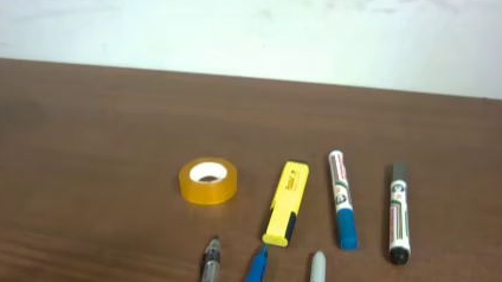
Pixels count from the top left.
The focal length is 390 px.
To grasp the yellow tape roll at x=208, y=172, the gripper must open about 0.053 m.
